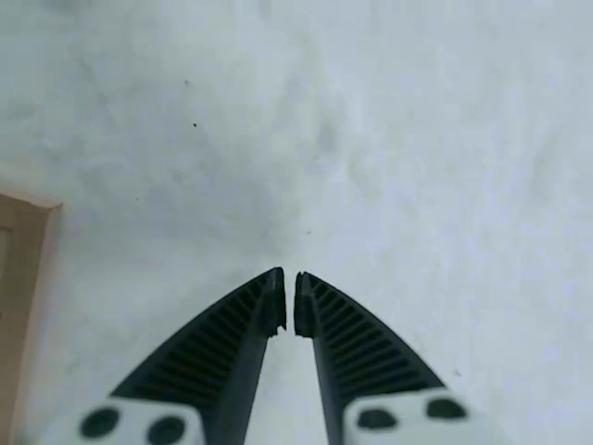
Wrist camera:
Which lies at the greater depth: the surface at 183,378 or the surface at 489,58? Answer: surface at 489,58
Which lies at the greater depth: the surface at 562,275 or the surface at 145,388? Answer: surface at 562,275
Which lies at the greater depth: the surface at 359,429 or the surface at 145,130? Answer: surface at 145,130
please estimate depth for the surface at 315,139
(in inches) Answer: 5.0
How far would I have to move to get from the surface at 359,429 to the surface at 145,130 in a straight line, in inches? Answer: 4.0
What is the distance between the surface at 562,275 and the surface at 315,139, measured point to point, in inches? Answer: 3.7
